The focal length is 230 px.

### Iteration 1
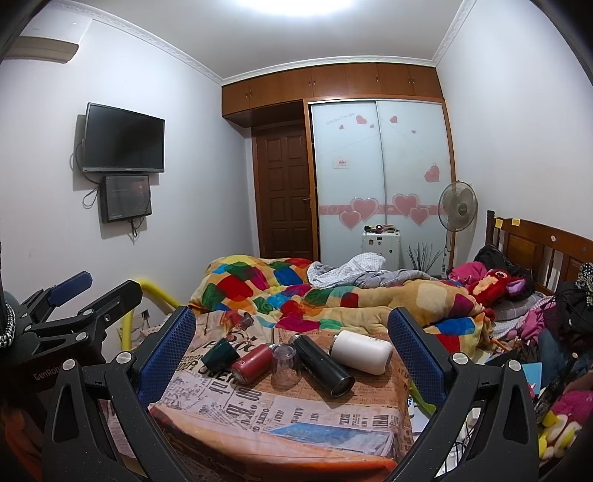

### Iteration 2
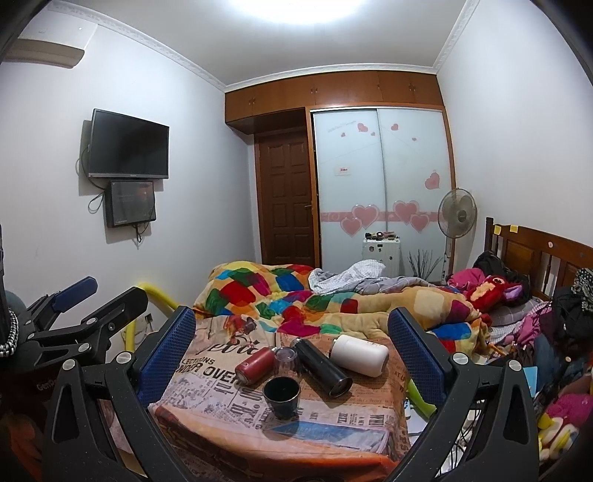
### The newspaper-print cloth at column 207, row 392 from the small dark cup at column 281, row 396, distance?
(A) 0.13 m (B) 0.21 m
B

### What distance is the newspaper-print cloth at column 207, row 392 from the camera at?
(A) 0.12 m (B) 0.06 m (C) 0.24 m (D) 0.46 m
D

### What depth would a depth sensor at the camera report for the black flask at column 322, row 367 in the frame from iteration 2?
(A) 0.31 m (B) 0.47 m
B

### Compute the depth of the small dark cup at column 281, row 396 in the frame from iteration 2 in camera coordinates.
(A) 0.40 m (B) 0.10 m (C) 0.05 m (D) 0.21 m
A

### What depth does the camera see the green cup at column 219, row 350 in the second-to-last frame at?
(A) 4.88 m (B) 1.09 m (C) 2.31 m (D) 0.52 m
D

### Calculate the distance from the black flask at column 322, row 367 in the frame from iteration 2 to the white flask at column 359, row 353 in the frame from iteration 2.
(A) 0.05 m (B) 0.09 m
B

